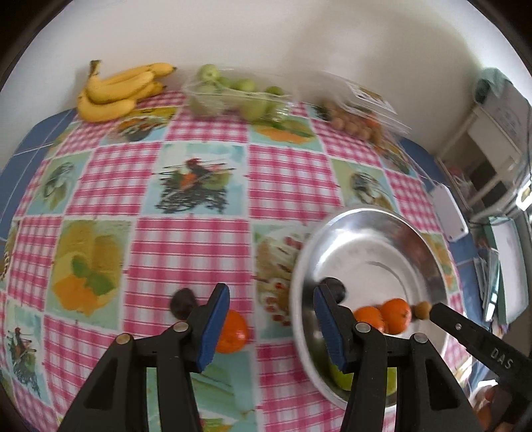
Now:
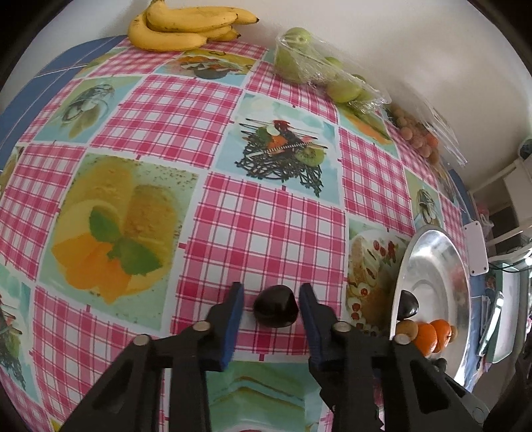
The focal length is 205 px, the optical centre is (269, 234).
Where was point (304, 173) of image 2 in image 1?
[210, 197]
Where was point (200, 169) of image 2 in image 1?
[132, 217]
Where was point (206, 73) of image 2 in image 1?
[137, 135]
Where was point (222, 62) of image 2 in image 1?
[150, 120]
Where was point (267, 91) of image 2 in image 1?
[182, 136]
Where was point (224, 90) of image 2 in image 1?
[149, 147]
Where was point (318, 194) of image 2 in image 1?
[221, 212]
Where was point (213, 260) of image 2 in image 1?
[145, 278]
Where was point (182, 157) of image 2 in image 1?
[121, 211]
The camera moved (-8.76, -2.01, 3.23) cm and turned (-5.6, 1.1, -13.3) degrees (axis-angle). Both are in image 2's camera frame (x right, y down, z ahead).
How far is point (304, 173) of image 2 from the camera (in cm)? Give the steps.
Match in image 1: (210, 197)
Lens distortion: small
Without the rotation = (210, 197) rotated by (5.6, -1.1, 13.3) degrees = (217, 162)
Shift in x = 217 - 304 = -87 px
Pixels from centre = 217 - 269 = -52 px
Depth = (focal length × move right - pixels from centre × move ahead) / shift = (205 × (-8.76) - (-52) × 3.23) / (-87) = (-1795.8 - (-167.96)) / (-87) = -1627.84 / (-87) = 18.7 cm
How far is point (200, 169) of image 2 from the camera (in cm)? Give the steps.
Match in image 1: (132, 217)
Lens distortion: too large to triangulate
Depth ≈ 14.5 cm
